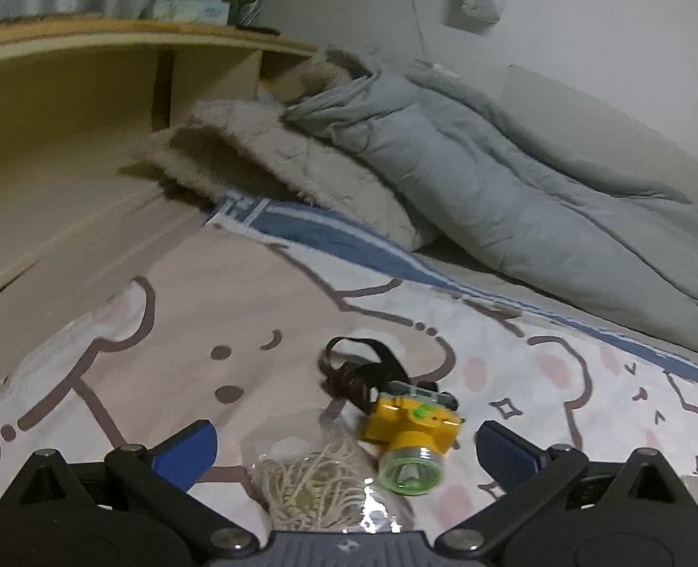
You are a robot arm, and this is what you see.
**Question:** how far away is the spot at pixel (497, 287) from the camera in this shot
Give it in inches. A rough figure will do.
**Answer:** Depth: 24 inches.

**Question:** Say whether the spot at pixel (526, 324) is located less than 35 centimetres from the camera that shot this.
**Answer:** No.

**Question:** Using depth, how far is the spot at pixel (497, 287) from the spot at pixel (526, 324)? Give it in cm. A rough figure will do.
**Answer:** Approximately 17 centimetres.

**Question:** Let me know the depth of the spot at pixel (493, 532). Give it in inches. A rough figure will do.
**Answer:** That's 2 inches.

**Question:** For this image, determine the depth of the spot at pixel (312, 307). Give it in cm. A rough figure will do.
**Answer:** About 43 centimetres from the camera.

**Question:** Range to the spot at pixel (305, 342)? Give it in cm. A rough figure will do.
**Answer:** I'd say 39 centimetres.

